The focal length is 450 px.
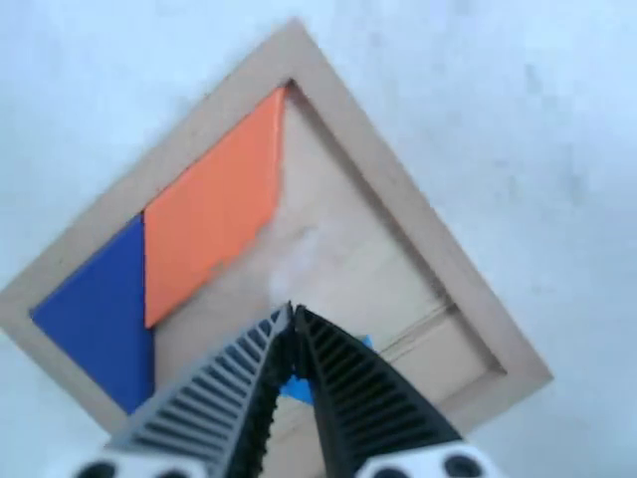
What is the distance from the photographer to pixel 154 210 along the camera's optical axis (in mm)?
116

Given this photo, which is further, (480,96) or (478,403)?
(478,403)

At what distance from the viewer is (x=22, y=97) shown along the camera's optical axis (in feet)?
0.367

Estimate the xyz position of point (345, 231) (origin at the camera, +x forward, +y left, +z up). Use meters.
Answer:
(0.122, -0.010, 0.001)

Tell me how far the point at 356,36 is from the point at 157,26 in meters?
0.047

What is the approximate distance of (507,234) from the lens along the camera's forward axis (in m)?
0.122

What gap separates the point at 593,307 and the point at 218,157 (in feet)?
0.364

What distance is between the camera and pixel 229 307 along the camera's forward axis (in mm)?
128

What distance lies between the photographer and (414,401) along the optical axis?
9.2 centimetres

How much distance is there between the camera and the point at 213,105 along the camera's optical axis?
110 mm

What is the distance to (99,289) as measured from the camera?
12.2cm

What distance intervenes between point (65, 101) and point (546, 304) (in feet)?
0.453

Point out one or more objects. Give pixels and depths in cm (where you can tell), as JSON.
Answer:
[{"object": "small blue triangle", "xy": [296, 391]}, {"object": "large blue triangle", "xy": [95, 319], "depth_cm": 12.5}, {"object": "tray", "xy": [398, 199], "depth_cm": 11.7}]

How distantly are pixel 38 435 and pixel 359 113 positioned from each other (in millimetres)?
142

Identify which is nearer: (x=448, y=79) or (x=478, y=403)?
(x=448, y=79)

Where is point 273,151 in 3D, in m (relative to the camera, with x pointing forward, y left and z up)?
(0.111, 0.009, 0.020)

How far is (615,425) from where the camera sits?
14.0 centimetres
